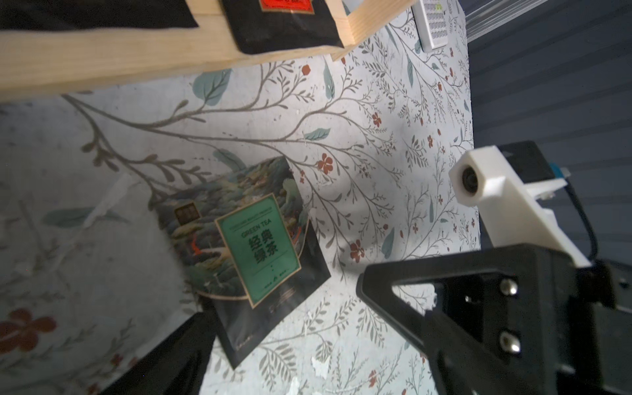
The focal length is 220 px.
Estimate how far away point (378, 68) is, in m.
0.237
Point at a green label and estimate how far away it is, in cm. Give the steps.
Location: (253, 231)
Edges: (244, 207), (277, 285)
Apparent size = sqrt((277 - 244)^2 + (285 - 207)^2) = 85 px
Real size: about 5.0 cm
Distance = focal length * real size / apparent size = 220 * 5.0 / 85 = 12.9 cm
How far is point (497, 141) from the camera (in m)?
0.473
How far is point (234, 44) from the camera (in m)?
0.107
